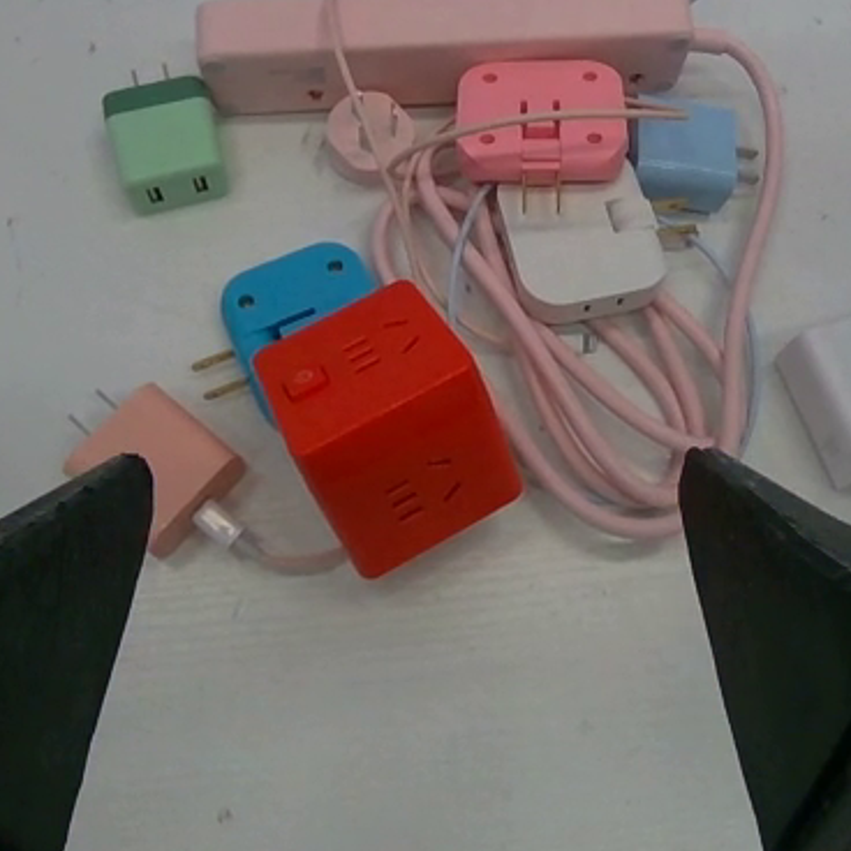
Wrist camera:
Disregarding distance from the camera, which is smaller: the red cube @ [387, 424] or the green charger @ [165, 146]? Answer: the green charger
Please say which way the green charger @ [165, 146] must be moved horizontally for it to be centred in this photo. Answer: right
Is the red cube @ [387, 424] to the left or right of the green charger @ [165, 146] in the image? Answer: right
